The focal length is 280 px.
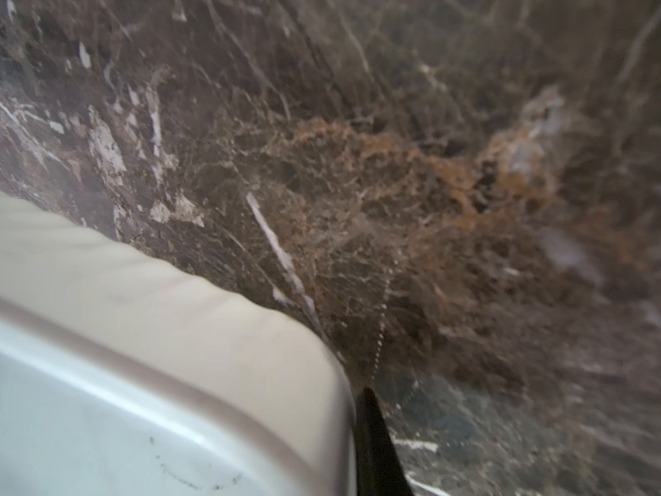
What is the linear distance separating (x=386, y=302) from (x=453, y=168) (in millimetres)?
45

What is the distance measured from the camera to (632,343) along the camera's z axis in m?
0.06

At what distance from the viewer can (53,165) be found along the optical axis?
19.4 cm

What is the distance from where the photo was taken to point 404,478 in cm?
6.1

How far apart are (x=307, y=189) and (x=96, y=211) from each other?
0.564 ft

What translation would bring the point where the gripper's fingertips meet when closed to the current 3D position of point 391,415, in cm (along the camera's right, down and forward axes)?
(2.1, 1.4, 1.9)

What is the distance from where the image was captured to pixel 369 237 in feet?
0.28

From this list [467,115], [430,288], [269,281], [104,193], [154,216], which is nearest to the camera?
[467,115]

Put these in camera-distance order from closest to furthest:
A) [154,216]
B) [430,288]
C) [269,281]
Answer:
[430,288], [269,281], [154,216]

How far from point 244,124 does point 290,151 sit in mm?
20

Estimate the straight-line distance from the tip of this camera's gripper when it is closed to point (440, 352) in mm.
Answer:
37

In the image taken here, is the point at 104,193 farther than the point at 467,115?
Yes

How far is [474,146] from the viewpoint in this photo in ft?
0.21

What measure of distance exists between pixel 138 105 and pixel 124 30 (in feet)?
0.08

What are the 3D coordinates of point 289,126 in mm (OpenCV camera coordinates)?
(-12, -35, 87)

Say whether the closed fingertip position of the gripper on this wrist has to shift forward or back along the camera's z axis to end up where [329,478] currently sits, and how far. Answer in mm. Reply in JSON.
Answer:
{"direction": "back", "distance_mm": 32}

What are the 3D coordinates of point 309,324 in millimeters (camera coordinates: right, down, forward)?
(-9, 30, 117)

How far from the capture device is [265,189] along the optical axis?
0.335 ft

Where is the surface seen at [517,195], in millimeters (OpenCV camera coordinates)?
(43, -11, 62)

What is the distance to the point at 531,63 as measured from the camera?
2.08 inches

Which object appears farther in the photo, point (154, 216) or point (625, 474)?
point (154, 216)

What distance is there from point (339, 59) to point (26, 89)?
0.692 feet

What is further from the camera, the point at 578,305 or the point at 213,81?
the point at 213,81

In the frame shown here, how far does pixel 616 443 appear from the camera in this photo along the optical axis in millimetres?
71

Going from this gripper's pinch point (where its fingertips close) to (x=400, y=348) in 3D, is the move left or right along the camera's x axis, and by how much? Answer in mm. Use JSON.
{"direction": "right", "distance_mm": 20}

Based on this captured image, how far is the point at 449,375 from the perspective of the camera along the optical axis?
0.298ft

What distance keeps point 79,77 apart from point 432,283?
0.18 metres
